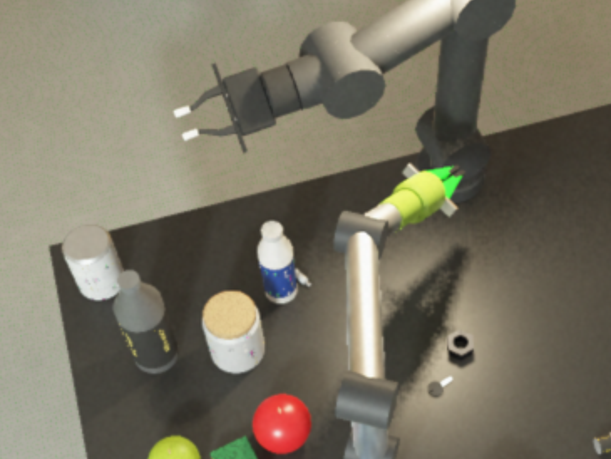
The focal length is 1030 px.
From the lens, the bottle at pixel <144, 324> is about 5 ft away.
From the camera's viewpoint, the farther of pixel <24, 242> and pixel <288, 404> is pixel <24, 242>.
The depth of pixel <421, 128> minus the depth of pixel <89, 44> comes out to -4 ft.
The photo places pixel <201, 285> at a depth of 5 ft.
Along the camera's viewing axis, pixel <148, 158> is 9 ft out.
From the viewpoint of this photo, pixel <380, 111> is 9 ft away.
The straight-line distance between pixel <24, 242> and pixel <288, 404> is 4 ft.
